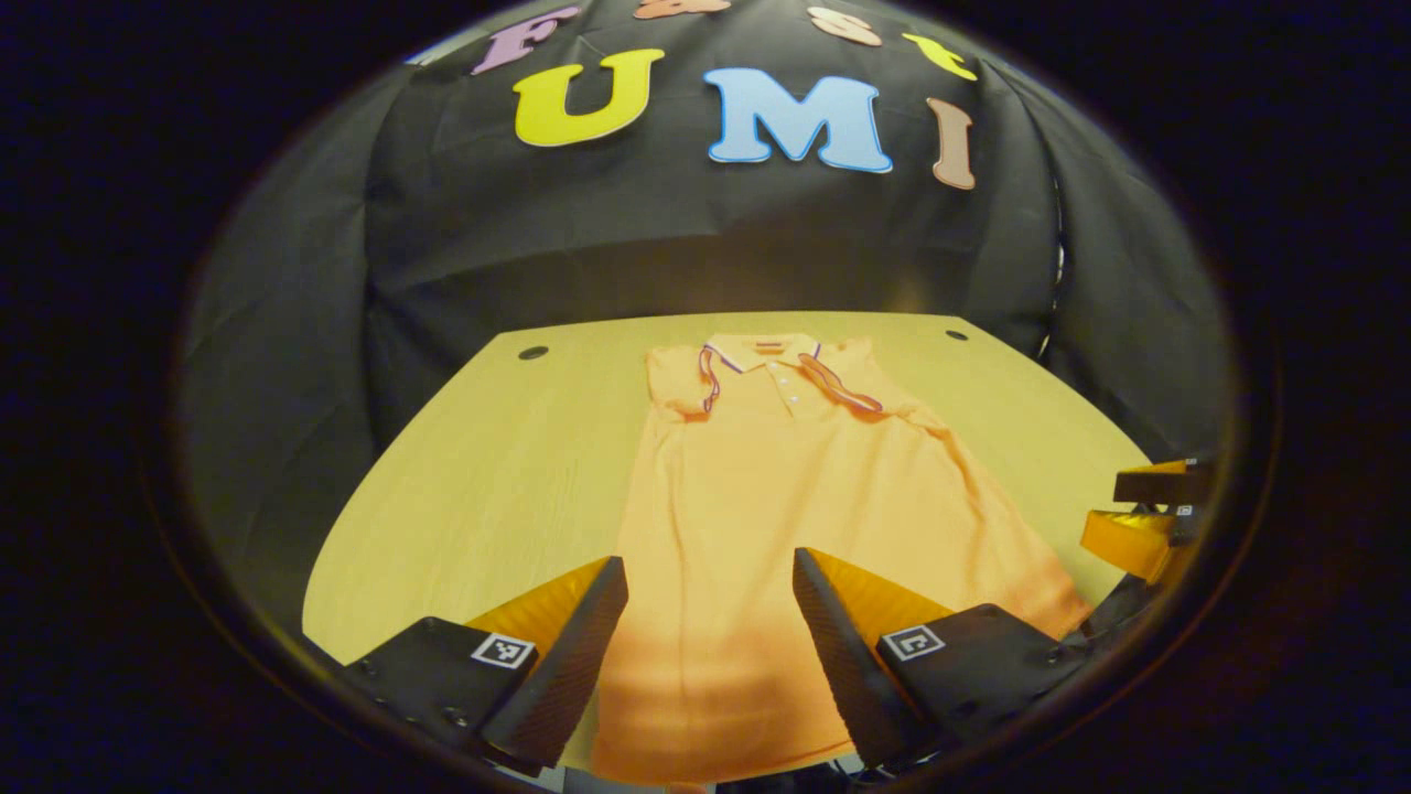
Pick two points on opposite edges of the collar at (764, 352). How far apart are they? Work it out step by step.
Actual size: about 15.8 cm
Edges: (717, 353), (818, 352)
Size in the image = sqrt((818 - 717)^2 + (353 - 352)^2) = 101 px
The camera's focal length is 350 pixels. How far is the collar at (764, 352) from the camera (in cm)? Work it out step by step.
Depth = focal length * actual size / size in the image = 350 * 15.8 / 101 = 54.8 cm
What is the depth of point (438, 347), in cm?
73.2
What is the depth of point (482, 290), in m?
0.652
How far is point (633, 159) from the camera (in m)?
0.512
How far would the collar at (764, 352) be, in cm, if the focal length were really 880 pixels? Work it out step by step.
Depth = focal length * actual size / size in the image = 880 * 15.8 / 101 = 137.7 cm
